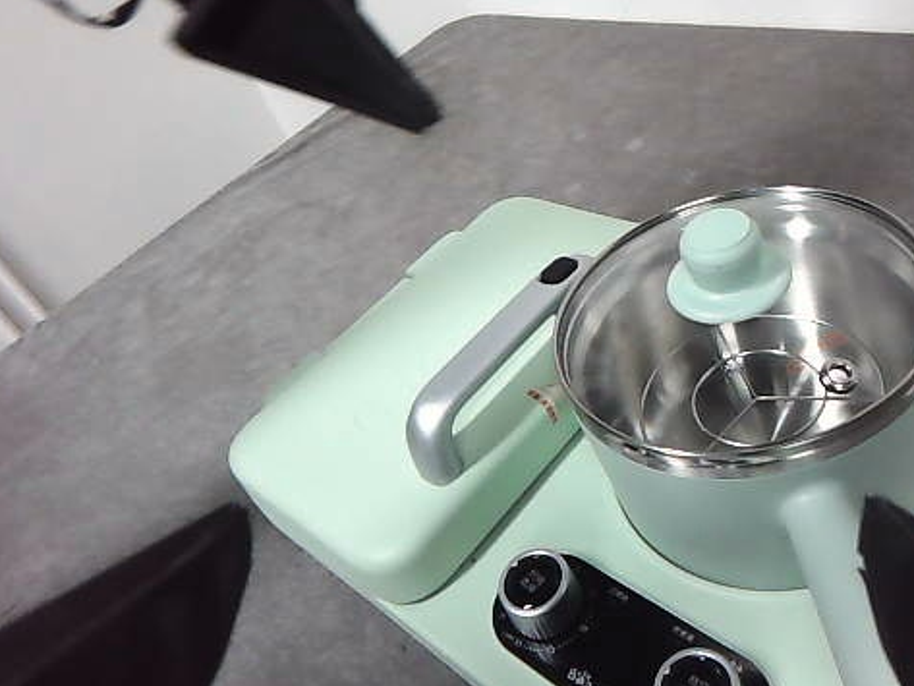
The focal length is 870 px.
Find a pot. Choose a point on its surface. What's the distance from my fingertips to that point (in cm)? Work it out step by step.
Where the fingertips would meet: at (561, 529), depth ≈ 12.3 cm
Pot: at (752, 343), depth ≈ 37.7 cm
Forward = object depth - fingertip depth = 37.7 - 12.3 = 25.4 cm
Right of the fingertips ≈ 8.5 cm
Down from the fingertips ≈ -2.0 cm
Distance = √(forward² + right² + down²) = √(25.4² + 8.5² + (-2.0)²) = 26.9 cm
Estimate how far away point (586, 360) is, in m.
0.368
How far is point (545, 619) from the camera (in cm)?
36.5
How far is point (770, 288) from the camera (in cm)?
31.4
